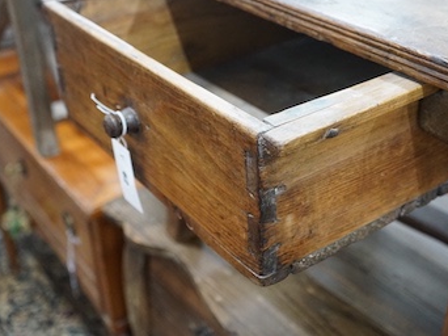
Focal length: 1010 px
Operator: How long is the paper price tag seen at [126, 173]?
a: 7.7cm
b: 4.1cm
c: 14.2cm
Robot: a
